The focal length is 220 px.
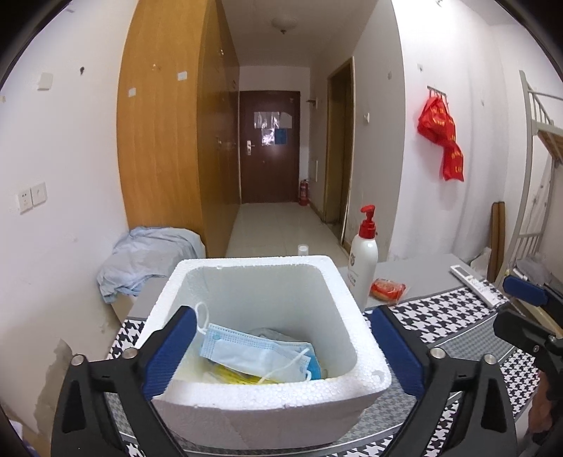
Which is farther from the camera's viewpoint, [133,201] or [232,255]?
[232,255]

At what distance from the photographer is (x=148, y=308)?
0.373m

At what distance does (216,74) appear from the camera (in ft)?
4.440

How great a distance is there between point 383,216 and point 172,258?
4.662 ft

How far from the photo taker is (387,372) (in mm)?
110

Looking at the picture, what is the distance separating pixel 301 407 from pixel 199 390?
6.0 cm

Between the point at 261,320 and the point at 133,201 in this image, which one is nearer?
the point at 261,320

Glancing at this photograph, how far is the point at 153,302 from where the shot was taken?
392 mm

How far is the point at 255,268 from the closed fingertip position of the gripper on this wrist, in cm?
11.0

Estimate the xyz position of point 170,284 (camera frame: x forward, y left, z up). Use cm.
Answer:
(19.7, 11.4, -4.0)

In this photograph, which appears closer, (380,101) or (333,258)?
(380,101)

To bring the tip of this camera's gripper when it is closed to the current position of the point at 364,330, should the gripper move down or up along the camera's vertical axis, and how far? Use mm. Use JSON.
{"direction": "down", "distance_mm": 31}

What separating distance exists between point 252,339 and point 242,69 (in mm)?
4081

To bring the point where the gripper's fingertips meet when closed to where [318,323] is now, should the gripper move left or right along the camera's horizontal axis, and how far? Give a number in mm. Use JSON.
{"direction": "right", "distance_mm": 38}

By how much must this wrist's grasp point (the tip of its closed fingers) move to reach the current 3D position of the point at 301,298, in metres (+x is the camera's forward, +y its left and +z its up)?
(0.123, -0.022, -0.030)

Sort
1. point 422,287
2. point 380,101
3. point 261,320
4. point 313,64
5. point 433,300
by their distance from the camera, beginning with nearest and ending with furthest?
point 261,320 → point 433,300 → point 422,287 → point 380,101 → point 313,64

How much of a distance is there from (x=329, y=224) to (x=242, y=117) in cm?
230.5

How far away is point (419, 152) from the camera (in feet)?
3.702

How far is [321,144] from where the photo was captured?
278.7cm

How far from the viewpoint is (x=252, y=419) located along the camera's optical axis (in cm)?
10.0

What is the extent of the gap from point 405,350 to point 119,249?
1.459 meters

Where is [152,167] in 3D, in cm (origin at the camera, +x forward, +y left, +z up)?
(111.5, 81.4, 48.4)

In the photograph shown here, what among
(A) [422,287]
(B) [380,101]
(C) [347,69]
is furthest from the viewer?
(C) [347,69]

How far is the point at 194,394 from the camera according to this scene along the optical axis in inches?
3.79

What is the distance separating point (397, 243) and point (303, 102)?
3028 mm

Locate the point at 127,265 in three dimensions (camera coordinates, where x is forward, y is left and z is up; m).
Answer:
(0.939, 0.833, -0.115)

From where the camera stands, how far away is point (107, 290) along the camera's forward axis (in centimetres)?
84.5
